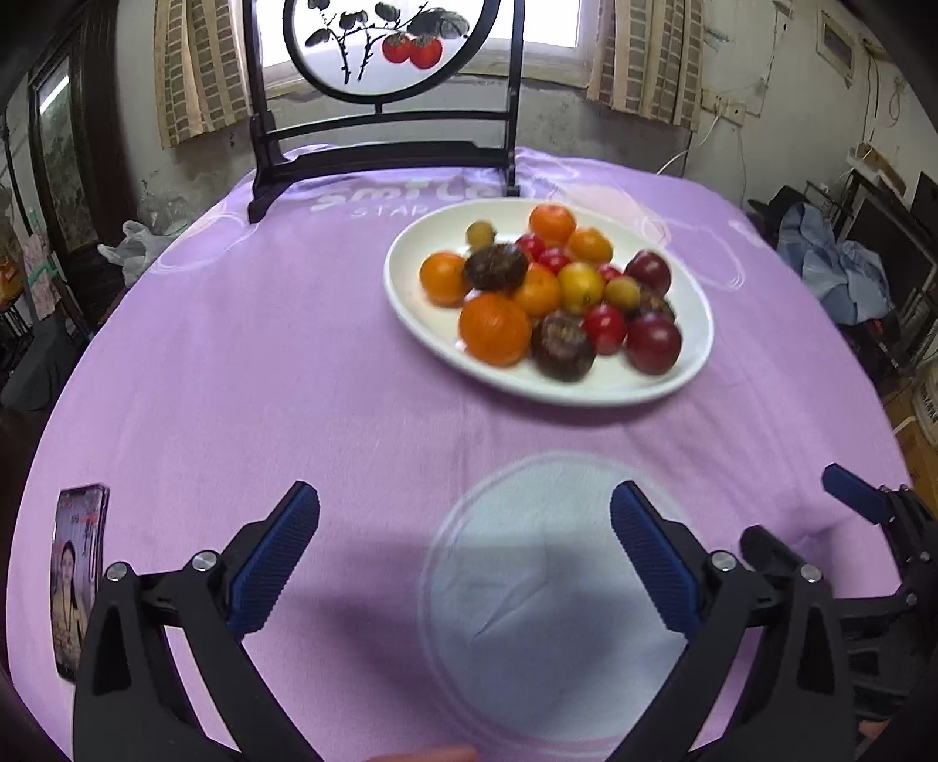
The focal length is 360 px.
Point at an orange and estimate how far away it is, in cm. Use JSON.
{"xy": [493, 323], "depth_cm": 20.2}
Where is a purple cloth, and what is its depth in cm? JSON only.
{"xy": [258, 363], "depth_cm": 22.9}
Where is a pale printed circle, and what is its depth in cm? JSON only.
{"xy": [549, 646], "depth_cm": 13.1}
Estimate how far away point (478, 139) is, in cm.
89.7
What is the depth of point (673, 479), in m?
0.183
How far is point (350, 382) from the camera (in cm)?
22.2
